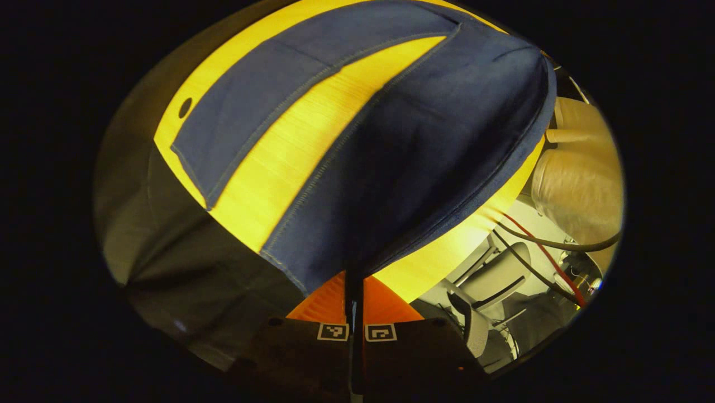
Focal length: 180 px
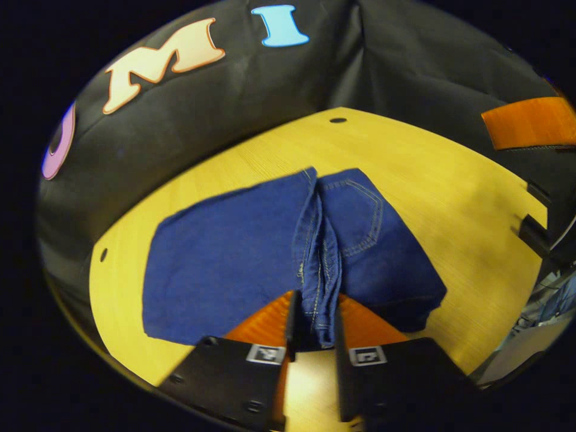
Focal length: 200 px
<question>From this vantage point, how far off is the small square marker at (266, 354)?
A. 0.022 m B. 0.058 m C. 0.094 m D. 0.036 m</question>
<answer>B</answer>
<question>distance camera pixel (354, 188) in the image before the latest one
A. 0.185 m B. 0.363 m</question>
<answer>A</answer>
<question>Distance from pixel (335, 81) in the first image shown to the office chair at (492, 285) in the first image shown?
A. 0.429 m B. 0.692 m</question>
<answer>B</answer>
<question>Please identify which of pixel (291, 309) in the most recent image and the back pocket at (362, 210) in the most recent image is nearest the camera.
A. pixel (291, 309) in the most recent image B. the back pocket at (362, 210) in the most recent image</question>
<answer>A</answer>
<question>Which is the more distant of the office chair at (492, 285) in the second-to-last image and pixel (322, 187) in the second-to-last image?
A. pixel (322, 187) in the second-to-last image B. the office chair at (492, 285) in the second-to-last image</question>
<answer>B</answer>
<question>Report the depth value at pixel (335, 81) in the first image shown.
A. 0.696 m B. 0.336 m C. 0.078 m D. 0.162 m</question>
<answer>D</answer>
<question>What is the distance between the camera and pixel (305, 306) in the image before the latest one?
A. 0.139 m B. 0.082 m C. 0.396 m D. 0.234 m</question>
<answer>B</answer>
